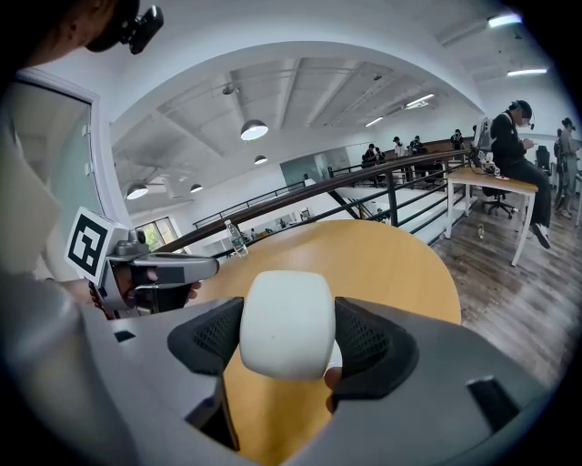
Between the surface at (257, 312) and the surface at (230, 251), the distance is 975 mm.
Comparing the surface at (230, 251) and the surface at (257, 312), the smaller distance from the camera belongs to the surface at (257, 312).
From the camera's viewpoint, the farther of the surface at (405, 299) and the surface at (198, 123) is the surface at (198, 123).
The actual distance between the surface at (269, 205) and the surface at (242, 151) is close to 5977 mm.
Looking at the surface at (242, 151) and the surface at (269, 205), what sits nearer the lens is the surface at (269, 205).
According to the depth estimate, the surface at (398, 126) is 4168 mm from the camera.
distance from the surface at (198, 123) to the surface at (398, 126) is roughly 7520 mm
